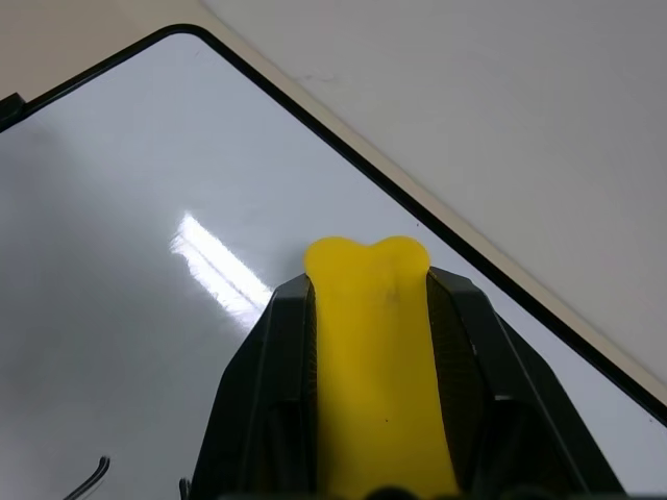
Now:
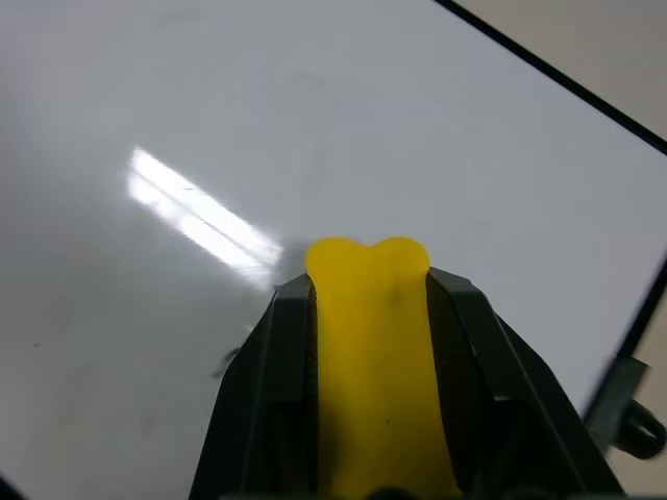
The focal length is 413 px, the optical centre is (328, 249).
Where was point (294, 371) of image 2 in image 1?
on the gripper
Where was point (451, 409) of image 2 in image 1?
on the gripper
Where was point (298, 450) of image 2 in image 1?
on the gripper
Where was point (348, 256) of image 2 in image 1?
moved
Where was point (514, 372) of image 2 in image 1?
on the gripper
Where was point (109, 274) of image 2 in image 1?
out of view
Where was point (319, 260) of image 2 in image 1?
moved
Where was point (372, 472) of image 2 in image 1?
moved
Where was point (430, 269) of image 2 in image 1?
on the gripper
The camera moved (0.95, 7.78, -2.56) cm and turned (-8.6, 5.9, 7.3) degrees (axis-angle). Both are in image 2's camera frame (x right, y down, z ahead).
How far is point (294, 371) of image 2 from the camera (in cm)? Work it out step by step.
Match in image 1: it moves with the camera, so can't triangulate
Depth by eye ~ 6.5 cm
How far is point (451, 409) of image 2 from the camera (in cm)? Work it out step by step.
Match in image 1: it moves with the camera, so can't triangulate
Depth by eye ~ 7.6 cm
